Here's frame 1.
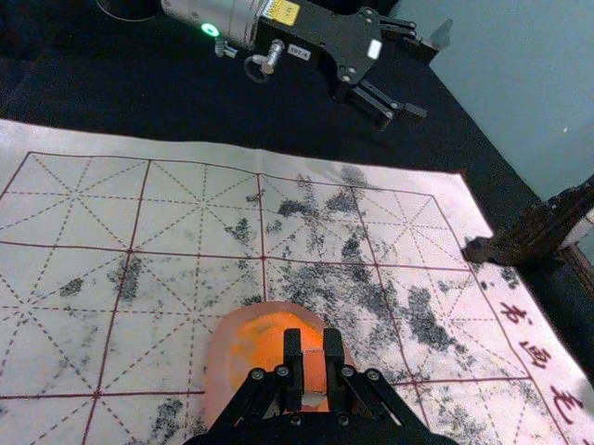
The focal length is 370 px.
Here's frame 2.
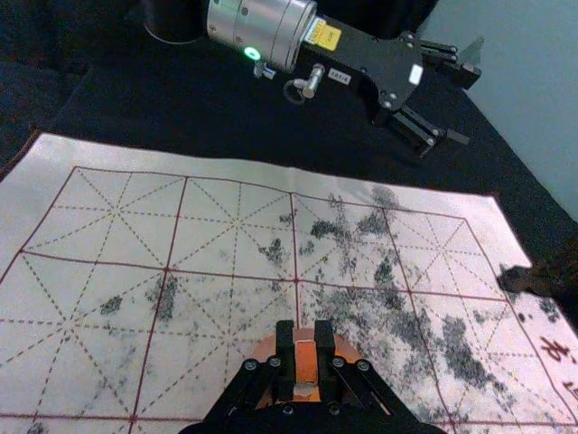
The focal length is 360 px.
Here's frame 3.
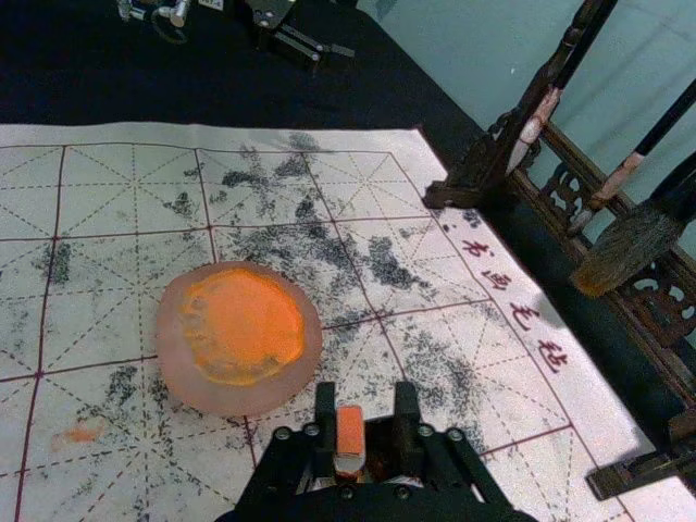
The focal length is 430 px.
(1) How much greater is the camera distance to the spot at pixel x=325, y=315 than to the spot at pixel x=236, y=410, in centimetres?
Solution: 6.4 centimeters
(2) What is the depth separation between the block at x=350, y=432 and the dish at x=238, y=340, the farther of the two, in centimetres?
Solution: 10.4 centimeters
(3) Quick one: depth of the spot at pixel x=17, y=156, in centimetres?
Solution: 32.1 centimeters
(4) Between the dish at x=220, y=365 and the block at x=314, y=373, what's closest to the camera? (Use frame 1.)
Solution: the block
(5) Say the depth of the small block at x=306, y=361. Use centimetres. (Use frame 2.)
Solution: 15.1 centimeters
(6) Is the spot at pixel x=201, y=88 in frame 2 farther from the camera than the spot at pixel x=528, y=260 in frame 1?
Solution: yes
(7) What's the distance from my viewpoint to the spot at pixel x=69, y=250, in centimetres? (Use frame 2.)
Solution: 25.7 centimeters
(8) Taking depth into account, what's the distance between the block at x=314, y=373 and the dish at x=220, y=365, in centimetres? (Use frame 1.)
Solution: 8.6 centimeters
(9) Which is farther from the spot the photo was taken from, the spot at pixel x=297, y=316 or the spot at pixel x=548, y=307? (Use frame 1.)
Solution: the spot at pixel x=548, y=307
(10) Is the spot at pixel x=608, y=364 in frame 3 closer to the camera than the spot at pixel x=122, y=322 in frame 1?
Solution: no
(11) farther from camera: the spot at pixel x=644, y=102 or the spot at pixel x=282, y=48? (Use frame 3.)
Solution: the spot at pixel x=644, y=102
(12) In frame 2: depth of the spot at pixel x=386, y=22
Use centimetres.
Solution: 78.6 centimeters
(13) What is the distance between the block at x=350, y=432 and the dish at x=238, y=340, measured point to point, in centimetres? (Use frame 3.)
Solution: 12.2 centimeters
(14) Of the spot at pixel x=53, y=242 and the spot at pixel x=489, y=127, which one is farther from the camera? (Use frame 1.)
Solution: the spot at pixel x=489, y=127
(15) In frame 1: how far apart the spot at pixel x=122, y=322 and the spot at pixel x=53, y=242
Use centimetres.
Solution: 8.3 centimeters
